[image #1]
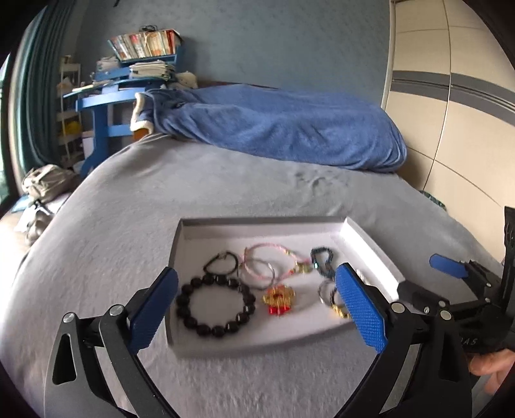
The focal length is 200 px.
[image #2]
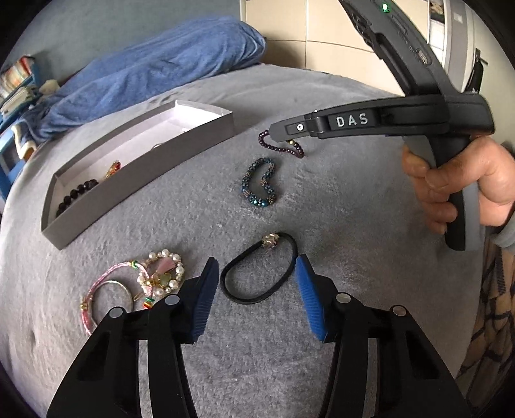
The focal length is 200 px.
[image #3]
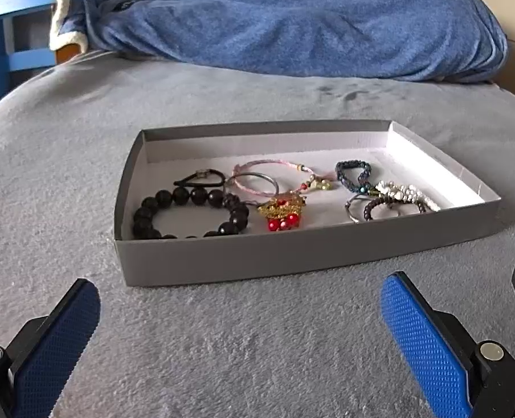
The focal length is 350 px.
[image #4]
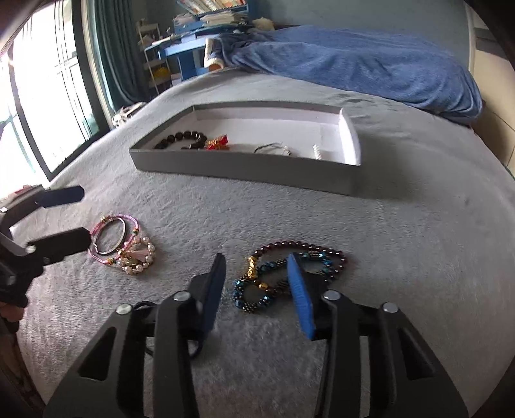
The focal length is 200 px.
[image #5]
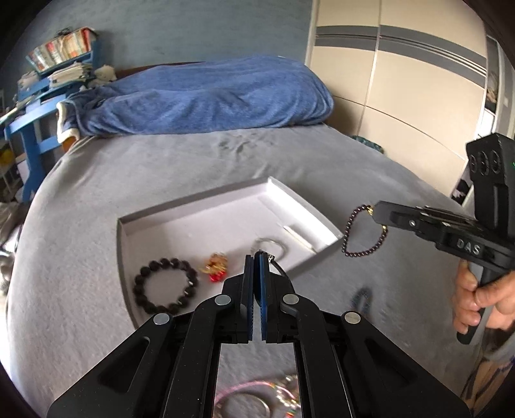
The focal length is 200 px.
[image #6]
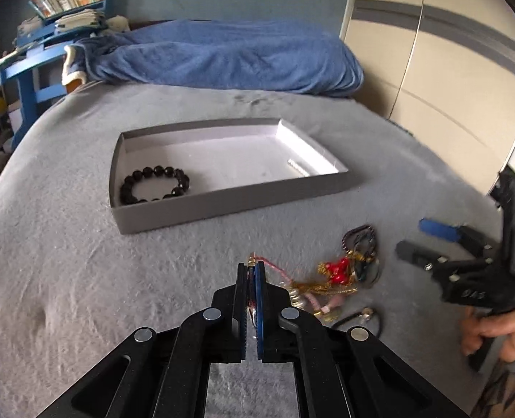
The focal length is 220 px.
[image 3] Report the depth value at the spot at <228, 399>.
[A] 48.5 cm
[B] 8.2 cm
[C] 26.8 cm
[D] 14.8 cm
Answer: D
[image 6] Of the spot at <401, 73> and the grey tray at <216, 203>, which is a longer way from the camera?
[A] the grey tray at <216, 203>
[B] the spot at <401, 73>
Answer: B
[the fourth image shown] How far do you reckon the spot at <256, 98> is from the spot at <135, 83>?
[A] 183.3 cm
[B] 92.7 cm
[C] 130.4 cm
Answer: A
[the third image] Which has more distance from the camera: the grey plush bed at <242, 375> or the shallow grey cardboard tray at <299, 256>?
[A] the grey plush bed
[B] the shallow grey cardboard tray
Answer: B
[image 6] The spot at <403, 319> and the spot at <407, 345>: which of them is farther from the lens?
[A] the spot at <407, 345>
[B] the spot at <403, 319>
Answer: B
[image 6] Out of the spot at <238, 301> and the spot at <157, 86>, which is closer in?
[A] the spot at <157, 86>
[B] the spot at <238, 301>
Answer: B
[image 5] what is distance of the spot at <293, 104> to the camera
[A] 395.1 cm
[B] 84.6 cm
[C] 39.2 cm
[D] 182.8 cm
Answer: B
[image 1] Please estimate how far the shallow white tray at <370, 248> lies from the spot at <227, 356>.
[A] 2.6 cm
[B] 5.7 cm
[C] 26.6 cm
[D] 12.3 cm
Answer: C
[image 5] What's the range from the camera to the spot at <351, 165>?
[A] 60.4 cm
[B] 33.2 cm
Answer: A
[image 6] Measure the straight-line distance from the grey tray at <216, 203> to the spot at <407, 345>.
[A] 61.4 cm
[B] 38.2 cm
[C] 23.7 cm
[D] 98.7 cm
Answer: C
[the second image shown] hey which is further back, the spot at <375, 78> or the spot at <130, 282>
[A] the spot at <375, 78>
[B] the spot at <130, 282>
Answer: A
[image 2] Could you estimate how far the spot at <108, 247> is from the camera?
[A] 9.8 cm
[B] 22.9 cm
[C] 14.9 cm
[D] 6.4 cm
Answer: C
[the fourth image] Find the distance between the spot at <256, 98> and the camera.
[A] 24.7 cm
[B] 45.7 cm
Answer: B
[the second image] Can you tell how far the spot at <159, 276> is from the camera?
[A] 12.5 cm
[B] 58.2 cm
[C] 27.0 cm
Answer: A
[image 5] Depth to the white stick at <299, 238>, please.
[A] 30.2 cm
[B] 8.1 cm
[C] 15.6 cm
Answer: A
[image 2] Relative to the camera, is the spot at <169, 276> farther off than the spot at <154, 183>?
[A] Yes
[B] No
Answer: B
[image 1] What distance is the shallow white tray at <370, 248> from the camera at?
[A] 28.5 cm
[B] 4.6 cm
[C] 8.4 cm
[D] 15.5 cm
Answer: A
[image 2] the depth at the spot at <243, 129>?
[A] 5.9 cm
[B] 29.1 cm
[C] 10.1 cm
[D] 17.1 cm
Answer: B
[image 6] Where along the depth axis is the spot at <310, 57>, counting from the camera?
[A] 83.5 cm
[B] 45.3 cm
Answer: A
